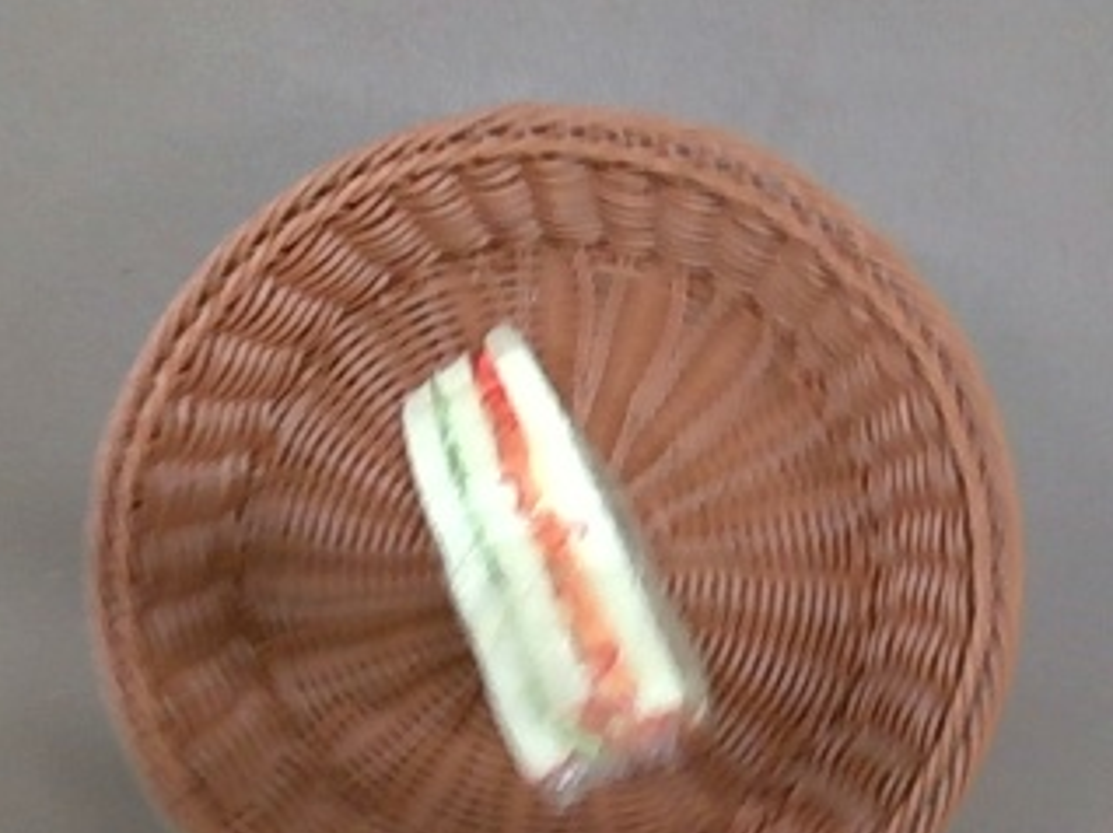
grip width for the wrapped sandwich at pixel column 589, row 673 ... 5 centimetres
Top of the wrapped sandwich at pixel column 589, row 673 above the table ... 13 centimetres
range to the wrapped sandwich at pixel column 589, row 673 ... 36 centimetres
